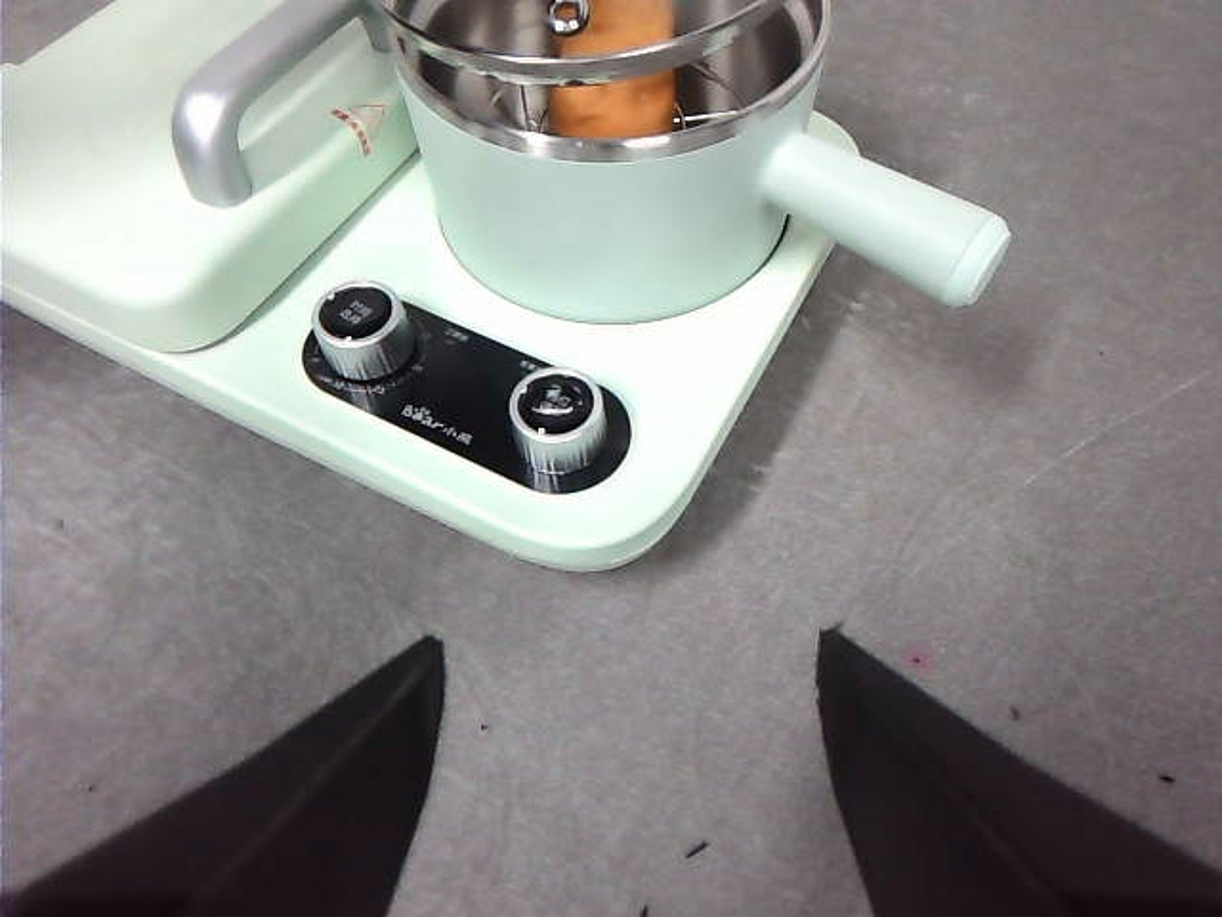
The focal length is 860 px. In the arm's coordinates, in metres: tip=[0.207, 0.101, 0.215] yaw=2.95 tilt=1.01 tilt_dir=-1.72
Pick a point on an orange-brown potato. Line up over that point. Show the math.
Orange-brown potato: at (634, 106)
Going straight down, the gripper lands at: (663, 908)
Error right in the picture ~ -0.004 m
Error up in the picture ~ 0.228 m
Picture right, in the arm's axes = (cos(yaw), sin(yaw)) = (cos(2.95), sin(2.95)) = (-0.982, 0.190)
Picture up, in the arm's axes = (-sin(yaw), cos(yaw)) = (-0.190, -0.982)
Move = error right * picture right + error up * picture up = -0.004 * (-0.982, 0.190) + 0.228 * (-0.190, -0.982) = (-0.039, -0.225) m
New position = tip + move = (0.207, 0.101) + (-0.039, -0.225) = (0.168, -0.124) m
Distance to move = sqrt((-0.039)**2 + (-0.225)**2) = 0.228 m
Lined up before the move (within 0.02 m)? 0.228 >= 0.02, so no
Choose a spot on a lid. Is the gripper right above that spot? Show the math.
Lid: at (111, 243)
Going straight down, the gripper lands at: (663, 908)
Error right in the picture ~ -0.199 m
Error up in the picture ~ 0.203 m
Picture right, in the arm's axes = (cos(yaw), sin(yaw)) = (cos(2.95), sin(2.95)) = (-0.982, 0.190)
Picture up, in the arm's axes = (-sin(yaw), cos(yaw)) = (-0.190, -0.982)
Move = error right * picture right + error up * picture up = -0.199 * (-0.982, 0.190) + 0.203 * (-0.190, -0.982) = (0.157, -0.237) m
New position = tip + move = (0.207, 0.101) + (0.157, -0.237) = (0.364, -0.136) m
Distance to move = sqrt(0.157**2 + (-0.237)**2) = 0.284 m
Lined up (within 0.02 m)? 0.284 >= 0.02, so no
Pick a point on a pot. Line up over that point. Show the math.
Pot: at (634, 228)
Going straight down, the gripper lands at: (663, 908)
Error right in the picture ~ -0.005 m
Error up in the picture ~ 0.192 m
Picture right, in the arm's axes = (cos(yaw), sin(yaw)) = (cos(2.95), sin(2.95)) = (-0.982, 0.190)
Picture up, in the arm's axes = (-sin(yaw), cos(yaw)) = (-0.190, -0.982)
Move = error right * picture right + error up * picture up = -0.005 * (-0.982, 0.190) + 0.192 * (-0.190, -0.982) = (-0.032, -0.189) m
New position = tip + move = (0.207, 0.101) + (-0.032, -0.189) = (0.175, -0.088) m
Distance to move = sqrt((-0.032)**2 + (-0.189)**2) = 0.192 m
Lined up before the move (within 0.02 m)? 0.192 >= 0.02, so no
